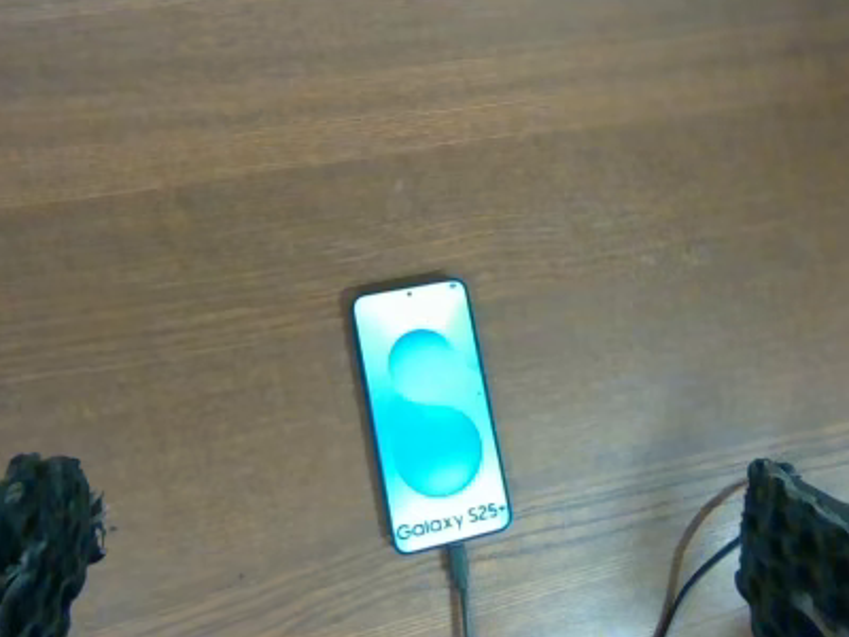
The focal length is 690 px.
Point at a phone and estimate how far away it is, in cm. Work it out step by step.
Pixel: (440, 461)
Endpoints: (406, 287), (454, 540)
Size in the image = sqrt((454 - 406)^2 + (540 - 287)^2) = 258 px
Real size: about 15.6 cm
Depth = focal length * real size / size in the image = 690 * 15.6 / 258 = 41.7 cm
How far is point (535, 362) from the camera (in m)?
0.455
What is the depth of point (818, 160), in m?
0.535
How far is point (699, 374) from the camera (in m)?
0.479
